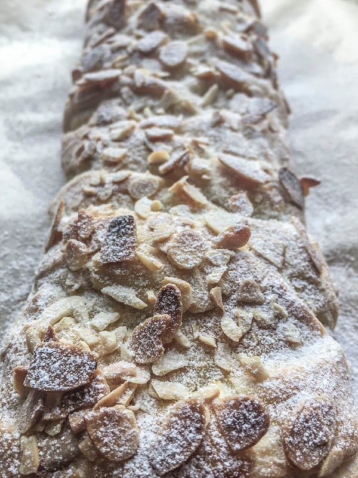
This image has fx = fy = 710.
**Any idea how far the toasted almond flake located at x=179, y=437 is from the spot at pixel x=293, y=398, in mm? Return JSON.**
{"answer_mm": 28}

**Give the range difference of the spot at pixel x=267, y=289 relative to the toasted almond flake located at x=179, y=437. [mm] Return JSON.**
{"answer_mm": 31}

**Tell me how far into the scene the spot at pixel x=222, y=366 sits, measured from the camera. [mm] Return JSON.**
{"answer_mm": 166}

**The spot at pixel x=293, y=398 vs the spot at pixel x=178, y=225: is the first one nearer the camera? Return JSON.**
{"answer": true}

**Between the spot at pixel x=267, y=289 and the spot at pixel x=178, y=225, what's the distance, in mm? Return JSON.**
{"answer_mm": 30}

